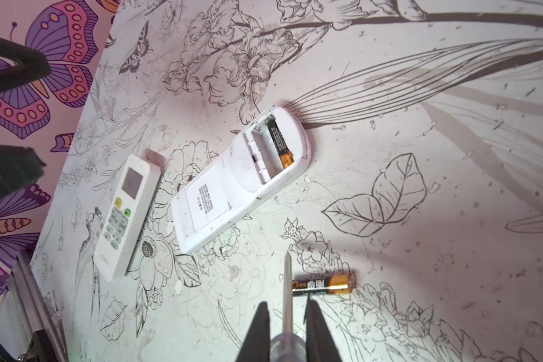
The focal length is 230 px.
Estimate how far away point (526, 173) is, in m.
0.115
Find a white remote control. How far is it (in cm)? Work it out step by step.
Position in the image: (139, 177)
Opposite edges: (104, 277), (145, 161)
Apparent size = sqrt((145 - 104)^2 + (277 - 161)^2) = 123 px
True size ≈ 13.2 cm
Distance from the camera = focal length * true size / apparent size = 230 * 13.2 / 123 = 24.7 cm
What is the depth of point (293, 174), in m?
0.174
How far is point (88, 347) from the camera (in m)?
0.286
